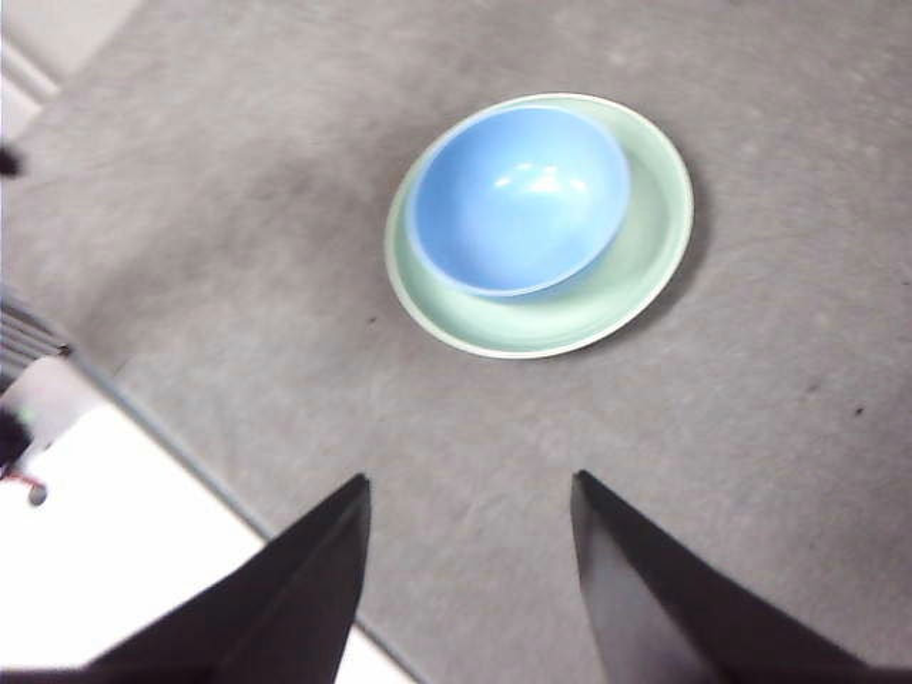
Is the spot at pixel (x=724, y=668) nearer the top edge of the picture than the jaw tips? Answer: No.
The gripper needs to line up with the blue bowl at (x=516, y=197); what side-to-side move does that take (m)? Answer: Right by 0.034 metres.
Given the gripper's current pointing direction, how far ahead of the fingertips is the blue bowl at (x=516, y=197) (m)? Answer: About 0.348 metres.
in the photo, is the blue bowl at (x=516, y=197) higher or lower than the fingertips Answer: Higher.
